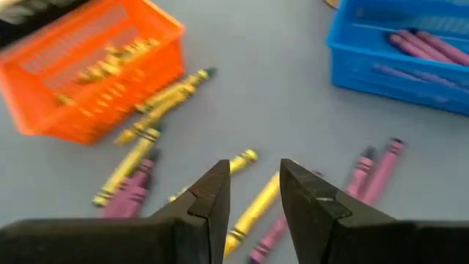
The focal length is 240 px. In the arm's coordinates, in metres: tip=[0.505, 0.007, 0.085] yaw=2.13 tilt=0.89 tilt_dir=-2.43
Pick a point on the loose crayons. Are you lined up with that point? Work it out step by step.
Loose crayons: pixel (262, 203)
Spot straight below the gripper: (267, 208)
Offset right in the picture ≈ -0.003 m
Offset up in the picture ≈ 0.003 m
Picture right, in the arm's axes = (cos(yaw), sin(yaw)) = (cos(2.13), sin(2.13)) = (-0.531, 0.848)
Picture up, in the arm's axes = (-sin(yaw), cos(yaw)) = (-0.848, -0.531)
Move = offset right × picture right + offset up × picture up = -0.003 × (-0.531, 0.848) + 0.003 × (-0.848, -0.531) = (-0.001, -0.004) m
New position = tip + move = (0.505, 0.007) + (-0.001, -0.004) = (0.504, 0.003) m
Length of the move = √((-0.001)² + (-0.004)²) = 0.004 m
Lined up (within 0.02 m)? 0.004 < 0.02, so yes
